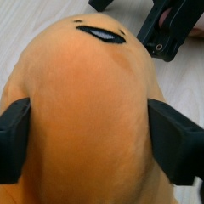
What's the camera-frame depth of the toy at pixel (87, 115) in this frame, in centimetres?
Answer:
The depth is 8.1 cm.
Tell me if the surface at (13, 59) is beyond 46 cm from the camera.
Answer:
nope
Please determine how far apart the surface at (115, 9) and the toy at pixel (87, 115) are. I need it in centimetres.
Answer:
I get 22.3 cm.
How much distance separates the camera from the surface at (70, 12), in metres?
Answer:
Roughly 0.251 m.
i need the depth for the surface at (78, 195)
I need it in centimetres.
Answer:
That's 7.9 cm.
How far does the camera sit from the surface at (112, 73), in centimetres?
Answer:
It's 8.6 cm away.
